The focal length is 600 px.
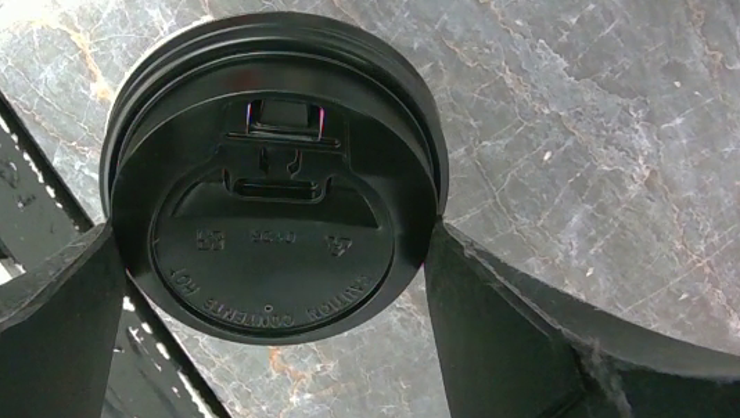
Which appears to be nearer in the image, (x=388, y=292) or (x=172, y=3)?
(x=388, y=292)

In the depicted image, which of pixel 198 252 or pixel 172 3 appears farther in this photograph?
pixel 172 3

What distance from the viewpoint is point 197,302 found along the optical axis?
0.494 ft

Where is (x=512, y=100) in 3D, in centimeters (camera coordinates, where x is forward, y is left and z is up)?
(31.9, -7.2, 5.6)

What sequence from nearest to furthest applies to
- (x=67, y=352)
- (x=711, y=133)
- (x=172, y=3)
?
(x=67, y=352)
(x=172, y=3)
(x=711, y=133)

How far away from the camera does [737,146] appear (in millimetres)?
346

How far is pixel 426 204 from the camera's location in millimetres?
143

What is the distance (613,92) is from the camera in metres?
0.33

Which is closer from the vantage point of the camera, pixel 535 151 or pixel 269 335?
pixel 269 335

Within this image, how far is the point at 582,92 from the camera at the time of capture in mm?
323

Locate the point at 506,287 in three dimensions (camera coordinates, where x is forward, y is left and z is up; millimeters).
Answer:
(105, -22, -13)

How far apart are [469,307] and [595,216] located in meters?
0.25

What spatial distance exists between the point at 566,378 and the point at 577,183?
0.897 feet

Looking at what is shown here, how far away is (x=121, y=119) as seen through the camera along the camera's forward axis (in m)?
0.13

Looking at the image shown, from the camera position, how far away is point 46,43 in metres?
0.27

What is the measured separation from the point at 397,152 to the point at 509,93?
20.2 cm

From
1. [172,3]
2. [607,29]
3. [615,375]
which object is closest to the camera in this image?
[615,375]

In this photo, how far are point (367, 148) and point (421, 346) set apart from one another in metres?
0.24

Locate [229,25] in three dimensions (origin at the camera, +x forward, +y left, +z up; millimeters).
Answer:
(128, 31, 41)

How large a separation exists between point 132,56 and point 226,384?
0.19 meters

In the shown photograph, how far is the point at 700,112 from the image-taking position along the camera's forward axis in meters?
0.34

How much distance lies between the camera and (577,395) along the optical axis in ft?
0.26
